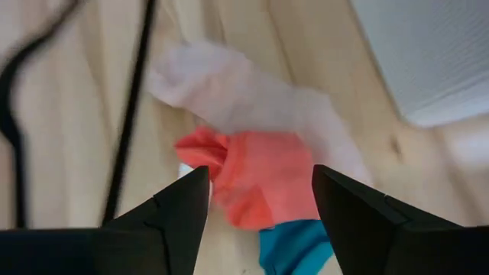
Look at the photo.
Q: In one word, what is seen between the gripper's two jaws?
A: Cloth
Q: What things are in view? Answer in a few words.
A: Cloths, black gripper jaws, black cable, pale grey object, wooden surface
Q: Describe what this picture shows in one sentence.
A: Black gripper jaws are open around a pile of pale, coral-red and teal cloths on a light wooden surface, with a black cable on the left and a pale grey object in the top right corner.
Q: How far must I push the gripper forward so the fingertips line up with the pink cloth seen at <267, 183>? Measure in cm. Digits only.
A: 8.6
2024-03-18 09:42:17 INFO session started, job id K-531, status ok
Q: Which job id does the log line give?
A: The job id is K-531.
